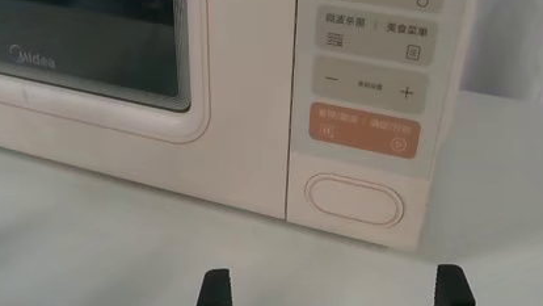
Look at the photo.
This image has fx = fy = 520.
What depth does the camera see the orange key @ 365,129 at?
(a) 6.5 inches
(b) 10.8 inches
b

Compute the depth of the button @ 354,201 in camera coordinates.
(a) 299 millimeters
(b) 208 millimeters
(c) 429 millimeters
a

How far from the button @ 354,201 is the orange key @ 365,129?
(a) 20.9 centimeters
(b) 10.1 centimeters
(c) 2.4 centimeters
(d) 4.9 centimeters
d

